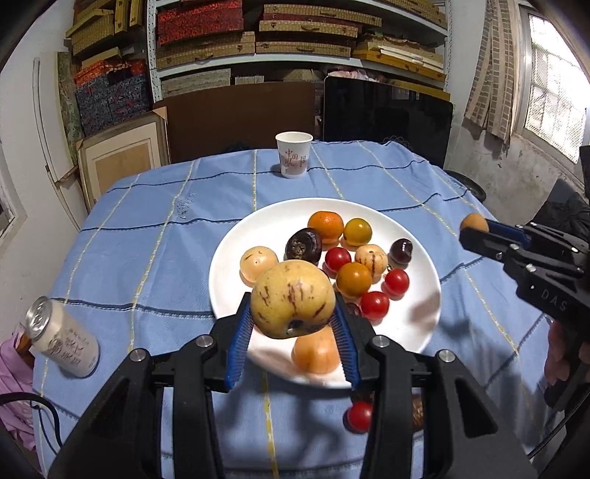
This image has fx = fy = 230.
Suppose a person claims the paper cup is farther from the lens than the red tomato at (360, 416). Is that person right or wrong? Format: JSON
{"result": "right"}
Suppose someone stood far beyond both objects, looking straight back toward the camera. Which would be farther from them, the red tomato at (360, 416) or the paper cup? Format: JSON
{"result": "the red tomato"}
Sweeping sideways from the photo's centre, which direction gets you to the blue checked cloth at (148, 228) before you hit the edge, right or left? Format: JSON
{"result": "left"}
Which image half, left or right, should the arm drop a lid in so it is on the other side from the part of the white plate at (416, 320)? Format: JSON
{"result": "left"}
Which way, right or left, is the correct direction to pan the camera to centre the white plate at (416, 320)? Format: JSON
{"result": "right"}
